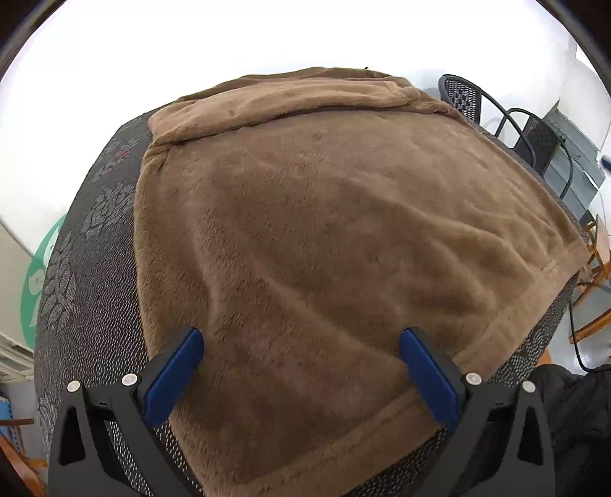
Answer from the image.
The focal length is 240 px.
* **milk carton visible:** No
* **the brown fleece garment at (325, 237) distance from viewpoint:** 0.134 meters
